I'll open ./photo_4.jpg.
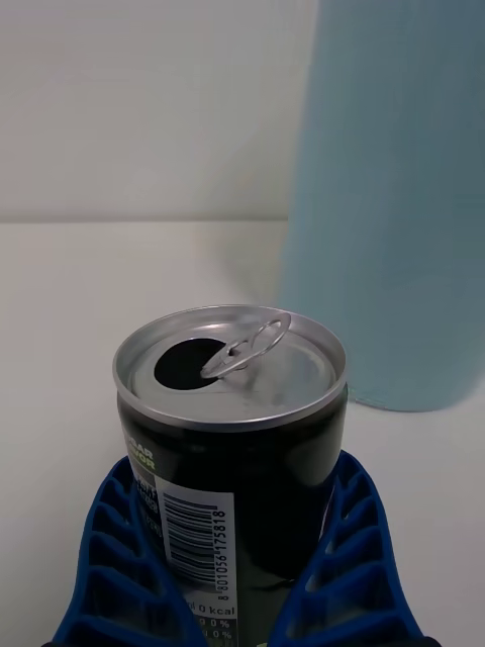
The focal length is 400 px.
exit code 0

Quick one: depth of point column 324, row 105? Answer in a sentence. That's 18.0 cm.
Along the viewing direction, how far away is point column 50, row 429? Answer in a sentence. I'd say 21.4 cm.
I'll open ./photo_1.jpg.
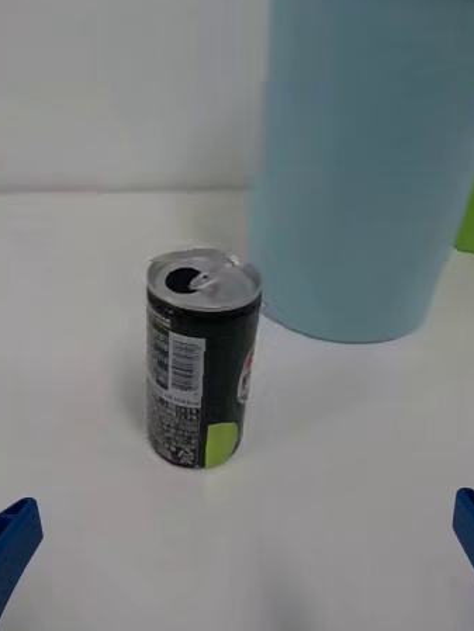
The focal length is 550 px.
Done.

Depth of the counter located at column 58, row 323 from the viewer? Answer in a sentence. I'd say 39.8 cm.
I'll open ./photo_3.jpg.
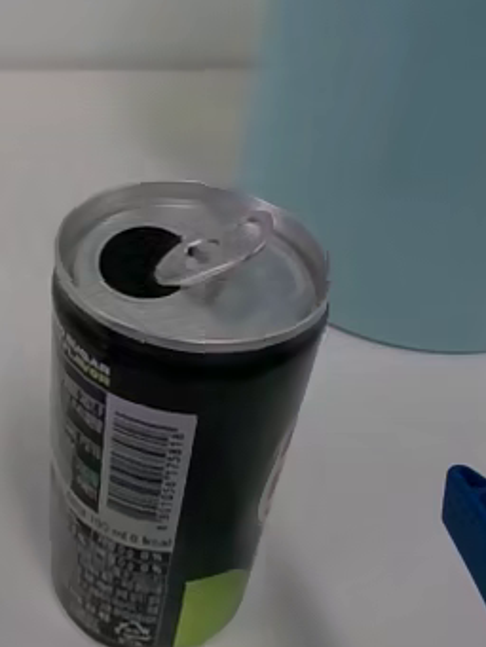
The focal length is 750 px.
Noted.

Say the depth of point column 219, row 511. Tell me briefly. 15.1 cm or so.
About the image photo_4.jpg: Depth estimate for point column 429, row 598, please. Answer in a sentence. Its depth is about 15.8 cm.
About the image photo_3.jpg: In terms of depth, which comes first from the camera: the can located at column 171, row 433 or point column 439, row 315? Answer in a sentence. The can located at column 171, row 433 is nearer the lens.
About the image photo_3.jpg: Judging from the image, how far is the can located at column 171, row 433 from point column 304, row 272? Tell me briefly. approx 3.9 cm
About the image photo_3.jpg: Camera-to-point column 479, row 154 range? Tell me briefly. Roughly 24.4 cm.
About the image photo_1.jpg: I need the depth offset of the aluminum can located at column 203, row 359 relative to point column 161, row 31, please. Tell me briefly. -27.3 cm.
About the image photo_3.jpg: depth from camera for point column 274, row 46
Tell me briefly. Approximately 27.0 cm.
